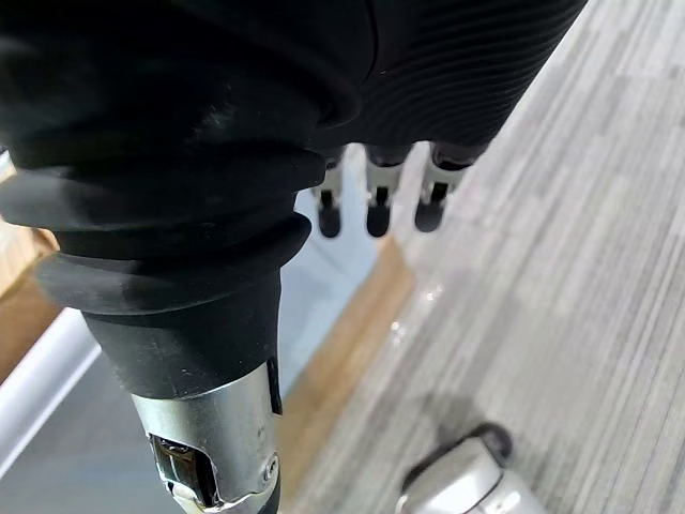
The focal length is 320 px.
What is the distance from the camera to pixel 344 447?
0.566 metres

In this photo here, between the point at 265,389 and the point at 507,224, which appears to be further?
the point at 507,224

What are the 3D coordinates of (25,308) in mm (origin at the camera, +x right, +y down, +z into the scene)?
(-182, 22, 189)

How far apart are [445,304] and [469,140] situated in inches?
21.78

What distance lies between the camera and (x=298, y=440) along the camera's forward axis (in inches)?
20.32

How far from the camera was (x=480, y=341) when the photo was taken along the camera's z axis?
1.817 feet

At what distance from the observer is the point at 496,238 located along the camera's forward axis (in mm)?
621

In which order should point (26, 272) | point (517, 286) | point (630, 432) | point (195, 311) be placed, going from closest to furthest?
point (195, 311) < point (26, 272) < point (630, 432) < point (517, 286)

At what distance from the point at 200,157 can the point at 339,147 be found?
0.199 ft

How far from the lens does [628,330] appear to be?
1.578ft

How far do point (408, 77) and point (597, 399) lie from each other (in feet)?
1.917

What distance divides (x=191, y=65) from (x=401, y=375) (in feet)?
1.954

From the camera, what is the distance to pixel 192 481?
7.4 centimetres

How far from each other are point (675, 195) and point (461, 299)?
39.4 centimetres

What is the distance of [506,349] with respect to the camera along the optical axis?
0.533 meters

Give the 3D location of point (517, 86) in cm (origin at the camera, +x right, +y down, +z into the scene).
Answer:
(4.0, -4.0, 6.9)

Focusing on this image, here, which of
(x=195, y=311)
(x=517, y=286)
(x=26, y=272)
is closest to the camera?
(x=195, y=311)

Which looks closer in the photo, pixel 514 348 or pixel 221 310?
pixel 221 310

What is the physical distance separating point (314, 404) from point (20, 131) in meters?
0.529

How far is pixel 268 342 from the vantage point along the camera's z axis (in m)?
0.074

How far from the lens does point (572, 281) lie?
53.9 centimetres

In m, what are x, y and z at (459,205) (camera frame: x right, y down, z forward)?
(0.268, -0.140, 0.682)

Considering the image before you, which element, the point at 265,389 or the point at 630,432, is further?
the point at 630,432
